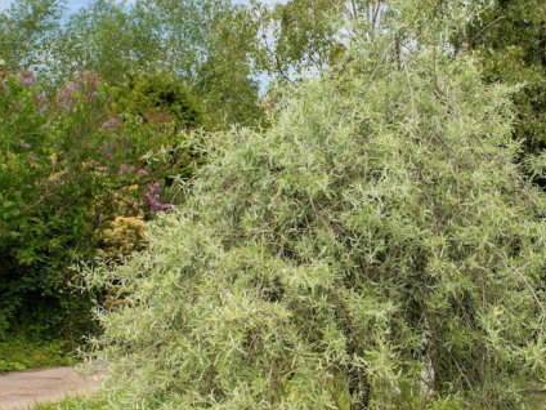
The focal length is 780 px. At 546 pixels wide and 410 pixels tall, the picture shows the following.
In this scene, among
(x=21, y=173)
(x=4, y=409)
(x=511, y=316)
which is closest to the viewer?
(x=511, y=316)

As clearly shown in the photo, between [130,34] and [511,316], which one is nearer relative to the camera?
[511,316]

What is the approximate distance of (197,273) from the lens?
522cm

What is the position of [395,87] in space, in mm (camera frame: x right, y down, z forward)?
(880, -843, 5571)

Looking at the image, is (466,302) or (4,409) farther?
(4,409)

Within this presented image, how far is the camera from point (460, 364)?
495 cm

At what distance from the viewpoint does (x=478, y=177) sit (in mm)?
4792

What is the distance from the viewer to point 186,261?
16.9 feet

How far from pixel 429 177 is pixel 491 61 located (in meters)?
6.34

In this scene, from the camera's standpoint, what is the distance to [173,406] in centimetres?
460

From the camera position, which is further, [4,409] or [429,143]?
[4,409]

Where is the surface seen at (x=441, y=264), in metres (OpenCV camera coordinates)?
(0.98, 0.35, 4.51)

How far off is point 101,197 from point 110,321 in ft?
25.4

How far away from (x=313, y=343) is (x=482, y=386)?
46.2 inches

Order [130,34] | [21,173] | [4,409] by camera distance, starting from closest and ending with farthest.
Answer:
[4,409] < [21,173] < [130,34]

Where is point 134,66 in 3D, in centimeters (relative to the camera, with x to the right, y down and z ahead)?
(-525, -530, 3109)

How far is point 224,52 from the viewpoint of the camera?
19701 mm

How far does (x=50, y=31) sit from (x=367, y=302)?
3234cm

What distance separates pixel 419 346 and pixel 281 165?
1470 millimetres

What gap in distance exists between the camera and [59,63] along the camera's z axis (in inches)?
1323

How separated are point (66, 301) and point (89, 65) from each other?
21.6 meters

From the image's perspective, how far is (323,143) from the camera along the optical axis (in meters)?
5.16

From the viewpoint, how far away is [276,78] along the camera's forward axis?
6.09 m
